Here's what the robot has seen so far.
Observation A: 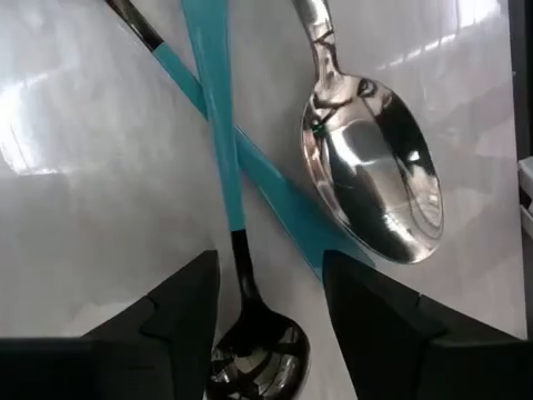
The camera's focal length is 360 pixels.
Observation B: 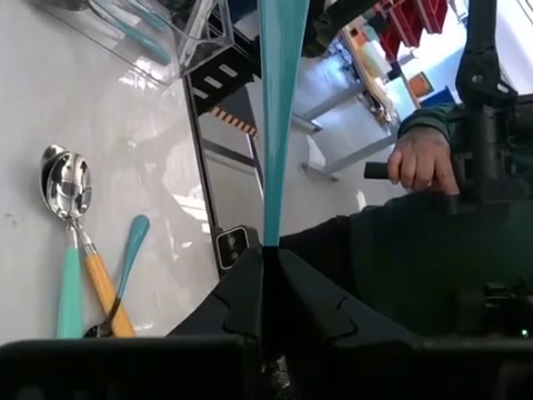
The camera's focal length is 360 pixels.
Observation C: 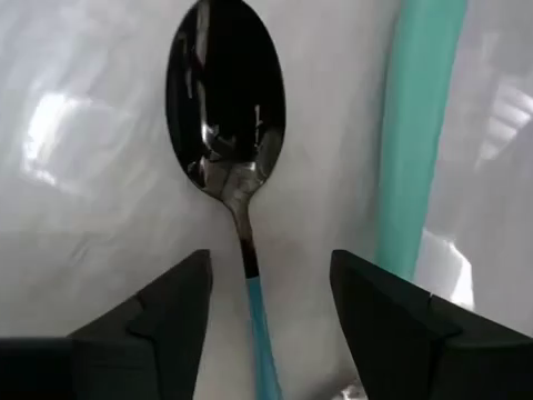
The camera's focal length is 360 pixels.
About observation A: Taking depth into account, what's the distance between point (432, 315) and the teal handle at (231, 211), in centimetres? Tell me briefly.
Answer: The distance is about 5.9 centimeters.
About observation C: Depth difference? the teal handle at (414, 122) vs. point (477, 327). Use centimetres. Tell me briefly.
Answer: 5.3 centimeters farther.
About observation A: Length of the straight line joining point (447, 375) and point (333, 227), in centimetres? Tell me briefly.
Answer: Somewhere around 6.3 centimeters.
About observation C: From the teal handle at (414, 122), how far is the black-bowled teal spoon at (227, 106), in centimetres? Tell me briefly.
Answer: Roughly 6.0 centimeters in a straight line.
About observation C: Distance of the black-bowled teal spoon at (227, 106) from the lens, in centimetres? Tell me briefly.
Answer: Roughly 10.0 centimeters from the viewpoint.
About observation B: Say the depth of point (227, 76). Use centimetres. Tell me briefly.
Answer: That's 80.3 centimeters.
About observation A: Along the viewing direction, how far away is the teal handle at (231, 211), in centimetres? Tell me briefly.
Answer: The camera is 10.7 centimeters from the teal handle at (231, 211).
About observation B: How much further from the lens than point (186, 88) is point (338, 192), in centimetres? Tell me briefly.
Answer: By about 248.1 centimeters.
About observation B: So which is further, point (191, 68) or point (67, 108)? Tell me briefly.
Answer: Point (191, 68) sits farther back.
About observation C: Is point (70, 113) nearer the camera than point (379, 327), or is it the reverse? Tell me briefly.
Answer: Point (379, 327).
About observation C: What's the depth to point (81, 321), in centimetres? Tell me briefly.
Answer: Approximately 10.4 centimeters.
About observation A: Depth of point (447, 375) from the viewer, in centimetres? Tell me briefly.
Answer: It's about 5.4 centimeters away.
